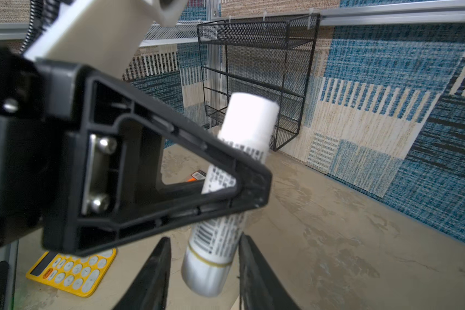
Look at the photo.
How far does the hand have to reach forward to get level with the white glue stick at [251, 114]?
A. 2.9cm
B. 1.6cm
B
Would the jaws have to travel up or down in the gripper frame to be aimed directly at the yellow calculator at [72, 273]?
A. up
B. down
B
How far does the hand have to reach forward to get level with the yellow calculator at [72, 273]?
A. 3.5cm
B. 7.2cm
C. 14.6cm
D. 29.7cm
C
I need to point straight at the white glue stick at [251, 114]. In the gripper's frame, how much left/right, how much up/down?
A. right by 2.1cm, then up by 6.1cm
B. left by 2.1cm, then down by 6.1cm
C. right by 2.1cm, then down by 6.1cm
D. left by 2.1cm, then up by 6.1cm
A
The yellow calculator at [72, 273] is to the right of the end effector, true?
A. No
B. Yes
A
